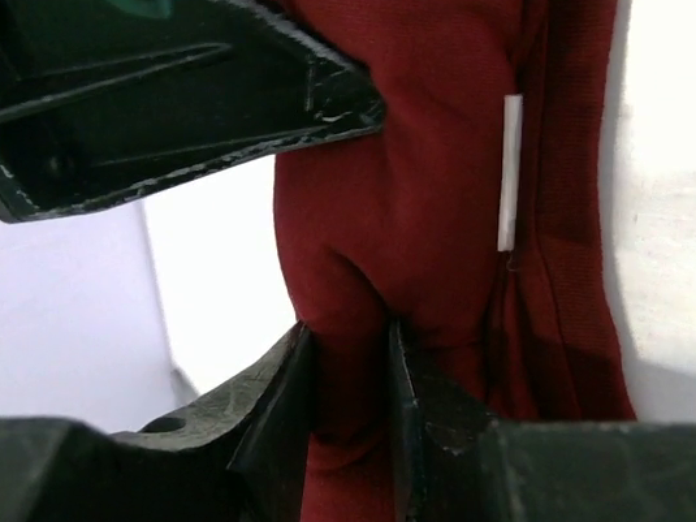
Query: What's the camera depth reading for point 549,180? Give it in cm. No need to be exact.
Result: 11cm
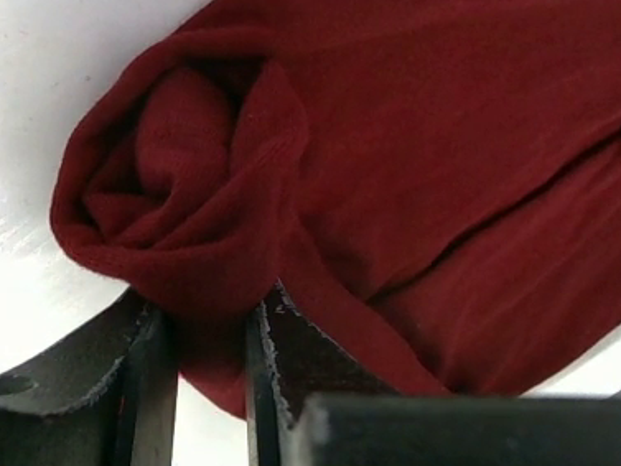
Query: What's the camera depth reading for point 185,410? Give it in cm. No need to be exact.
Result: 21cm
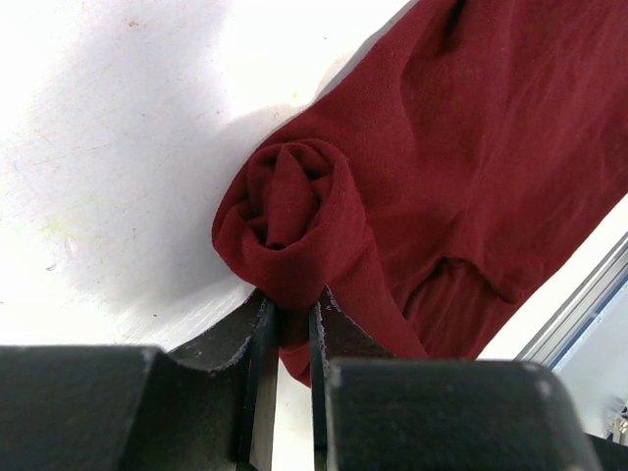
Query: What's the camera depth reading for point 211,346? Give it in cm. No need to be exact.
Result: 8cm
